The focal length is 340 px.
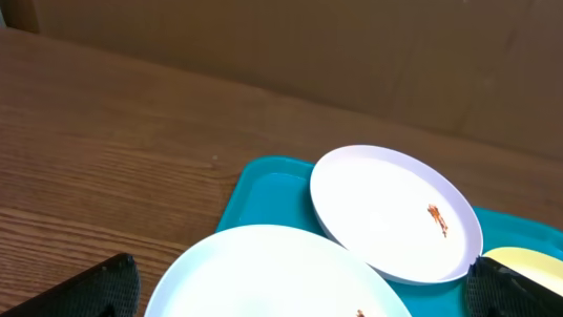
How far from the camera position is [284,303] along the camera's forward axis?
255 millimetres

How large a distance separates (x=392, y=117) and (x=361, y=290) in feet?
1.322

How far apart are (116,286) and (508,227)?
440 mm

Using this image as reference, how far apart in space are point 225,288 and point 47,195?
0.601ft

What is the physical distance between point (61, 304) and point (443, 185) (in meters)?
0.395

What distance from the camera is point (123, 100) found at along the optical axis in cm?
46.9

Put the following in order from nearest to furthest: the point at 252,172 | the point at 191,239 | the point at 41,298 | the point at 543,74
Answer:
the point at 41,298 < the point at 191,239 < the point at 252,172 < the point at 543,74

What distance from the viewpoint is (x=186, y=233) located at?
302 millimetres

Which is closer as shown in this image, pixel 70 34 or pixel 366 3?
pixel 366 3

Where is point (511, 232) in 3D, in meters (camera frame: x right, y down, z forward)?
(0.275, 0.089, 0.390)

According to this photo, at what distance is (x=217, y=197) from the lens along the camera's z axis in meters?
0.348

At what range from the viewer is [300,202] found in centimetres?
36.3

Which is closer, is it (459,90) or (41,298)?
(41,298)

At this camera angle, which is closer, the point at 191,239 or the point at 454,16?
the point at 191,239

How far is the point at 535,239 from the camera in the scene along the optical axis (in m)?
0.388

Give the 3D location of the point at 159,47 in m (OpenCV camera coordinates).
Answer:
(-0.209, -0.191, 0.596)

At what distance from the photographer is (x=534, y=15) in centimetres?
48.5

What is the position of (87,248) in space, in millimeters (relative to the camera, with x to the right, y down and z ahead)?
(-149, 69, 273)

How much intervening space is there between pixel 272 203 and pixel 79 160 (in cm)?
19.9

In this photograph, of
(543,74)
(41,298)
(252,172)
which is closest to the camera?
(41,298)

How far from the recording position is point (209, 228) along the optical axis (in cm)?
31.3

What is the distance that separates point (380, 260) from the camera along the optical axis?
0.313 metres

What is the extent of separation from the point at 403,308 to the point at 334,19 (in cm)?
43.0
